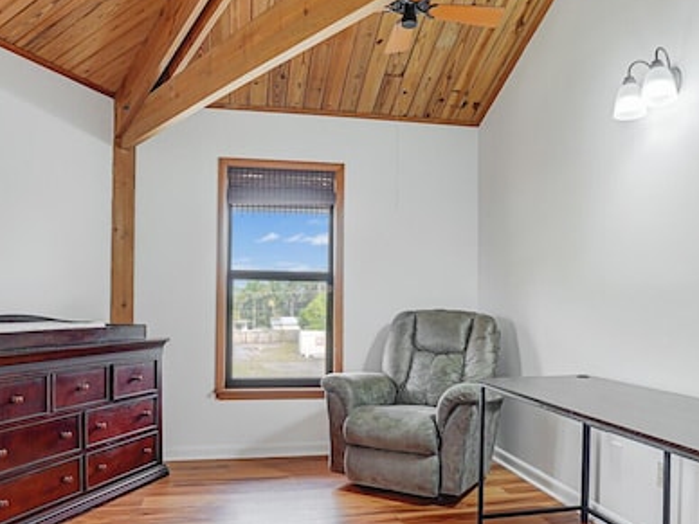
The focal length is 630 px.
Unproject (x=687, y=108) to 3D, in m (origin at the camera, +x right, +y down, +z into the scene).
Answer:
(1.38, -0.62, 2.59)

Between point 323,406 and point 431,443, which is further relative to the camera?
point 323,406

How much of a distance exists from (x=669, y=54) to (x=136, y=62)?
3.05 m

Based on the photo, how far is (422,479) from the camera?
11.0 feet

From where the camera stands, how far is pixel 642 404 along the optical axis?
7.71ft

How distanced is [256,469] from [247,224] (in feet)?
5.59

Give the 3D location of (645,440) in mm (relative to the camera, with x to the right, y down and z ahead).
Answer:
(890, 537, 1842)

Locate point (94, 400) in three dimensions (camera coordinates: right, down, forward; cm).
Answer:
(-136, 74, 334)

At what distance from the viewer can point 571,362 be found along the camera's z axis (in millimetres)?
3401

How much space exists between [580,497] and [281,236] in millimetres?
2615

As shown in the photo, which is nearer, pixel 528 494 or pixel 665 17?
pixel 665 17

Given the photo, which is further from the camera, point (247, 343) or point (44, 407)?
point (247, 343)

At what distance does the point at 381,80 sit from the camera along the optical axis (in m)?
4.35

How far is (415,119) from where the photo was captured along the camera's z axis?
15.4 ft

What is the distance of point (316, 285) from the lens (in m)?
4.59

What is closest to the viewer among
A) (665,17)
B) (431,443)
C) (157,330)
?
(665,17)

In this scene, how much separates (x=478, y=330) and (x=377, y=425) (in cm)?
102

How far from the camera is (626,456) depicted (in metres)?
2.92

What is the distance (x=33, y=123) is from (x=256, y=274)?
1.68 meters

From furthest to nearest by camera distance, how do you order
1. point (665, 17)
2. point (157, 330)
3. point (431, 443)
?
point (157, 330) → point (431, 443) → point (665, 17)

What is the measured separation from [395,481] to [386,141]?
2439 mm

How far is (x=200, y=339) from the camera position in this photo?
4.35m

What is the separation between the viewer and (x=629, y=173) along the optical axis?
2.94 meters
